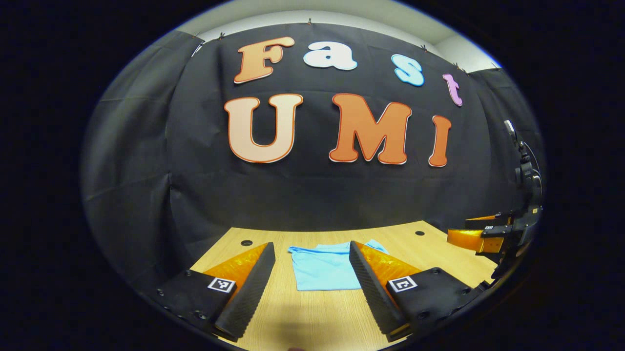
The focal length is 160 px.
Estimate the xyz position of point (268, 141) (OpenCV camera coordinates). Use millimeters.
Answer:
(-168, -171, 579)

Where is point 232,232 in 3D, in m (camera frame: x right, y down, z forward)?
(-0.404, 0.306, 0.685)

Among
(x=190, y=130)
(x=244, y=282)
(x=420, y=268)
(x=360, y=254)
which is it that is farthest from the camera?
(x=190, y=130)

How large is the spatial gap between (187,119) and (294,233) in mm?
804

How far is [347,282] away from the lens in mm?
369

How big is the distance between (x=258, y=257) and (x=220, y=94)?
78.1cm

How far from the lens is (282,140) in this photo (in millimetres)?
576

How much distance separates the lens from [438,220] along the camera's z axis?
2.200ft

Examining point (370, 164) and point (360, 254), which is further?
point (370, 164)

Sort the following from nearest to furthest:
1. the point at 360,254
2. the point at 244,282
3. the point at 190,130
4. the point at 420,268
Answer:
the point at 244,282, the point at 360,254, the point at 420,268, the point at 190,130

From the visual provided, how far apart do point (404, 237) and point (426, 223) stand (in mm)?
257

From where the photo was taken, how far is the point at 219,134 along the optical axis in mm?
585

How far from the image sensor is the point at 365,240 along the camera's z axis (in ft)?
2.071

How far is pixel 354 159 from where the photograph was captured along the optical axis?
59.2 cm

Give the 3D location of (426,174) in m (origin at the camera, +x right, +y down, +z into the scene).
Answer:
(0.554, -0.027, 0.608)

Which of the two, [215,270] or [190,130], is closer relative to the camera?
[215,270]

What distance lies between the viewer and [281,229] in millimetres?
709

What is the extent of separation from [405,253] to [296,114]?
0.762 m

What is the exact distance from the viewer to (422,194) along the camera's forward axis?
2.082ft

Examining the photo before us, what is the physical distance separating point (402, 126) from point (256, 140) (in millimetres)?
618

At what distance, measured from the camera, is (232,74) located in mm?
499

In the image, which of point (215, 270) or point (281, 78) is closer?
point (215, 270)

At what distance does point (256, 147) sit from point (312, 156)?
8.92 inches
